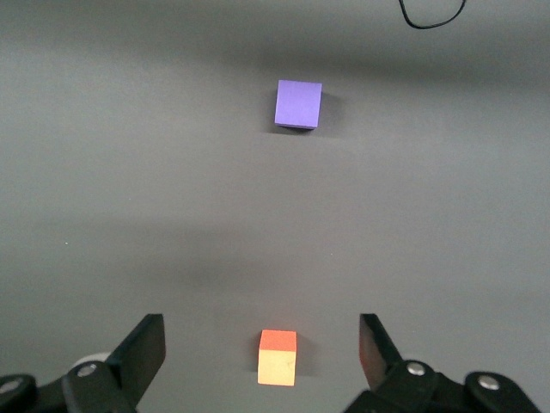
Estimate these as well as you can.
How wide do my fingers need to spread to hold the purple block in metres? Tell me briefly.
Close to 0.059 m.
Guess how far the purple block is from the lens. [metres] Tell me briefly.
Close to 0.466 m.
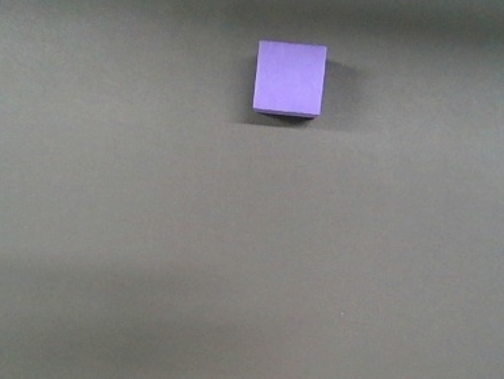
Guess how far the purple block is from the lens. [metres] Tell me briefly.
Close to 0.466 m.
